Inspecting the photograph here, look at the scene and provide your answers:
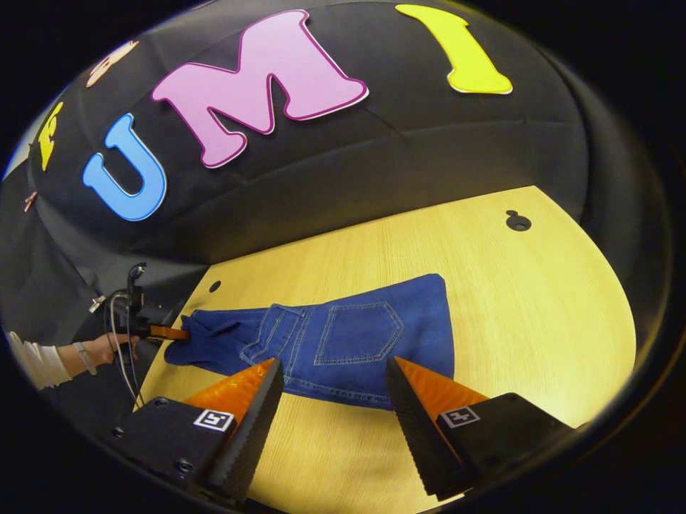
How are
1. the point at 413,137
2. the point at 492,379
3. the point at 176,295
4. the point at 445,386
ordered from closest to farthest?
the point at 445,386 < the point at 492,379 < the point at 413,137 < the point at 176,295

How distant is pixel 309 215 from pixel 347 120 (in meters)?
0.291

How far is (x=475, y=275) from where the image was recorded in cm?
33.8

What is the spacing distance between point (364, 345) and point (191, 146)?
22.16 inches

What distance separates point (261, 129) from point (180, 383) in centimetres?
70.2

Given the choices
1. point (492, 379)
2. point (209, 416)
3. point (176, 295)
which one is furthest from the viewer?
point (176, 295)

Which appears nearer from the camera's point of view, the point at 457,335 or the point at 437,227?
the point at 457,335

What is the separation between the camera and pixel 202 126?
0.338 metres

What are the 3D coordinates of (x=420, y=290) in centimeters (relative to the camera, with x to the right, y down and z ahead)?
(11.7, 5.7, 32.6)

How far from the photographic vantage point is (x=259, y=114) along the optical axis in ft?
1.106

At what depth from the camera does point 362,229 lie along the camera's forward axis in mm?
590

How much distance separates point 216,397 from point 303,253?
1.810ft

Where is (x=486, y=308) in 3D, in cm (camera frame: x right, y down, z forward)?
(21.5, 8.5, 28.3)

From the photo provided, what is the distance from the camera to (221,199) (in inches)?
19.83

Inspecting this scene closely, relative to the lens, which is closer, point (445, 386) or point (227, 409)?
point (227, 409)

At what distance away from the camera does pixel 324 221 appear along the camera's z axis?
23.07 inches

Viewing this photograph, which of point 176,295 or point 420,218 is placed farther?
point 176,295

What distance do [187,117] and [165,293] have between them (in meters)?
0.863

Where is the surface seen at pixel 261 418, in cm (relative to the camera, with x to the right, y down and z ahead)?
(-3.8, 8.9, 7.9)

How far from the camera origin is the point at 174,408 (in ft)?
0.181

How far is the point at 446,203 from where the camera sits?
52.3 centimetres

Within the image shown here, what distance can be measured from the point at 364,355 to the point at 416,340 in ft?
0.241

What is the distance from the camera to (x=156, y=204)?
47.2 cm
